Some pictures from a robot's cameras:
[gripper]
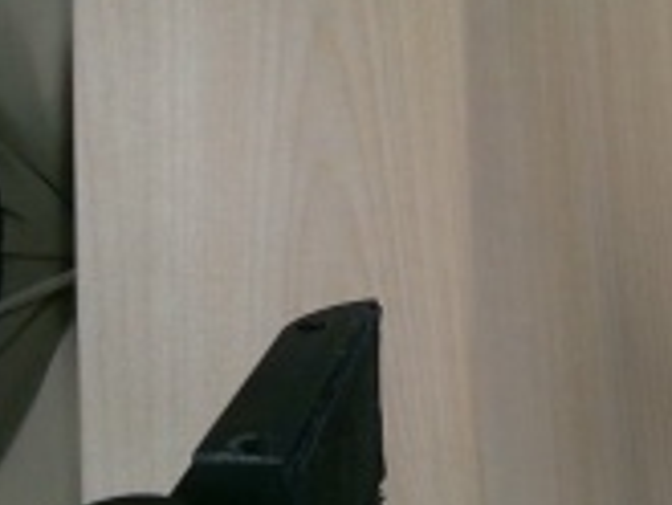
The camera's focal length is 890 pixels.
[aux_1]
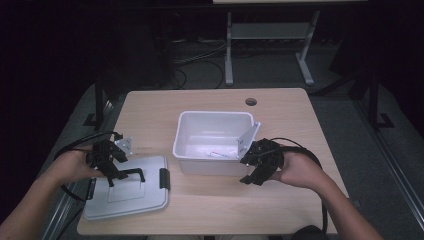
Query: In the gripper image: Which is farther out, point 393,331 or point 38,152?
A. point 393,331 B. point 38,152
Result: B.
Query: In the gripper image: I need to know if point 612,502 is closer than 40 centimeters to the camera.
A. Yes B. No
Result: A.
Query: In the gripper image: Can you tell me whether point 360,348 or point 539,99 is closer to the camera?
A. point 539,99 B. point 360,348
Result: B.
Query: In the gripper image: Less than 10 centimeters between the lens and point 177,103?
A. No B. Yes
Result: A.
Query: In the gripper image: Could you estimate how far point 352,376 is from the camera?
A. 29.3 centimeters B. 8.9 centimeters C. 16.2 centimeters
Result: B.
